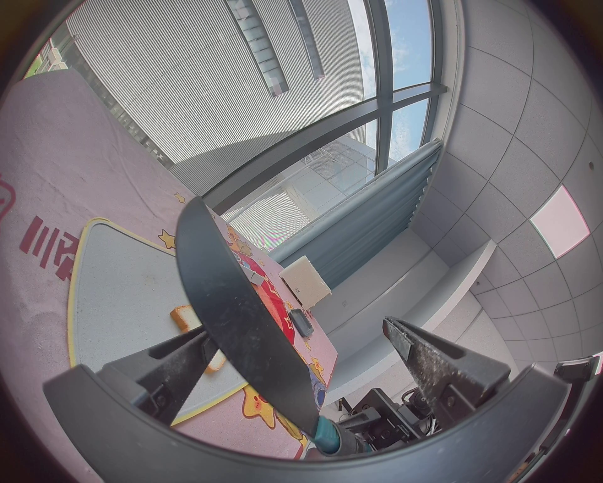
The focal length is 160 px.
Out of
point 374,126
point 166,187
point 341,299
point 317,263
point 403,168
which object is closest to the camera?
point 166,187

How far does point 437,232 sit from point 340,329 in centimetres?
228.1

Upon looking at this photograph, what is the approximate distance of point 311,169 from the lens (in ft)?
3.499

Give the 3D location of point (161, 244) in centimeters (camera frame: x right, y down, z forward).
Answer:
(-19.6, 0.5, 18.7)

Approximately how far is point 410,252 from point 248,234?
283.0 cm

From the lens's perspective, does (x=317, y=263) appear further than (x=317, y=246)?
Yes

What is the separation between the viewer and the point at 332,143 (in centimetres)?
98.7

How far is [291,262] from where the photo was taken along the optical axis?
1213 mm

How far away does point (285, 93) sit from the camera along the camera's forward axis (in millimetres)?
632

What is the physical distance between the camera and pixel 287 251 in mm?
1182

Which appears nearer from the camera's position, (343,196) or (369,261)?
(343,196)

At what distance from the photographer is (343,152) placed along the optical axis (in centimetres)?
109.1

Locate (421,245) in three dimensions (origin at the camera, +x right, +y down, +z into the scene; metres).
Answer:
(2.247, 0.082, 2.655)

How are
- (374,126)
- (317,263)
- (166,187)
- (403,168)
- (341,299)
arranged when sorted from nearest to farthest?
(166,187) → (374,126) → (403,168) → (317,263) → (341,299)

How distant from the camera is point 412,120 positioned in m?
1.142

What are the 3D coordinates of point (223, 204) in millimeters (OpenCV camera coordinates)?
(-385, -178, 754)

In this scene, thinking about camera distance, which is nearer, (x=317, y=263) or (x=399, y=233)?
(x=317, y=263)

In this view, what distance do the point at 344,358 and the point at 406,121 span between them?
323.0 cm

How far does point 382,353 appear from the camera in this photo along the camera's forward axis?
1.483m

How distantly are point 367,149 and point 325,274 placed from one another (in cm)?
150.0

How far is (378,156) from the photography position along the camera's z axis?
1.275m

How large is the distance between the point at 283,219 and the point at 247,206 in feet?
1.088

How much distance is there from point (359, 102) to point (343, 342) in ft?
9.988
